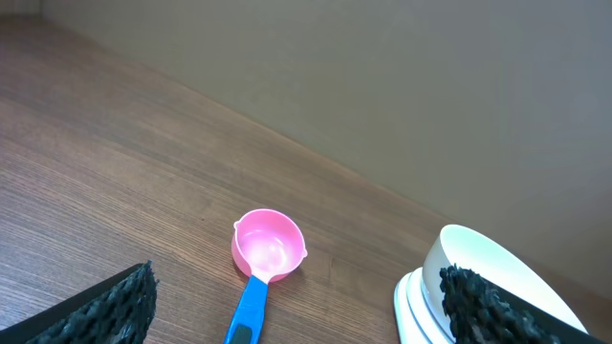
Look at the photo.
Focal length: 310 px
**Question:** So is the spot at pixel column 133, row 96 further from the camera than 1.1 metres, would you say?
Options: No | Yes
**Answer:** No

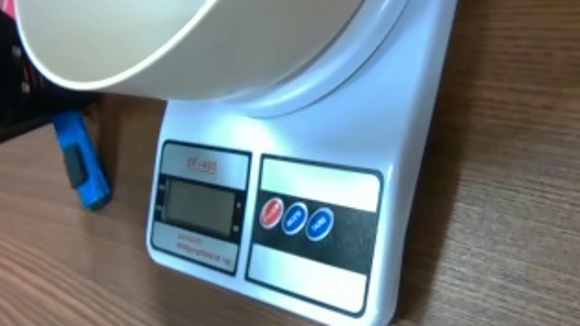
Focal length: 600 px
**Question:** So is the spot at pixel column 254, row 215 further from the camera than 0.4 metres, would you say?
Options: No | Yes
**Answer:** No

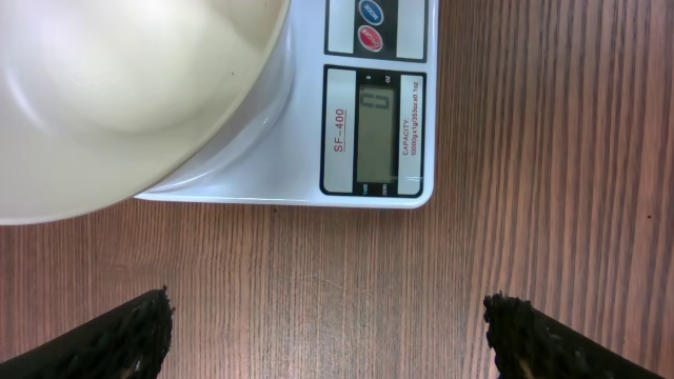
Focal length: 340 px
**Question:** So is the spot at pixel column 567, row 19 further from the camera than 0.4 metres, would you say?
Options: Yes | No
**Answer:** No

